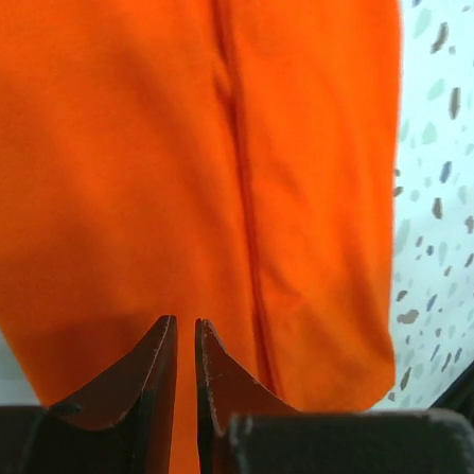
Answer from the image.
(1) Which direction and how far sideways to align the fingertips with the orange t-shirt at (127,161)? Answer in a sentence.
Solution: Measured sideways from the fingers, the position of the orange t-shirt at (127,161) is 1.8 cm left.
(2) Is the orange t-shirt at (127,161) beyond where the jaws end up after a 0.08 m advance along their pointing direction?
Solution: nope
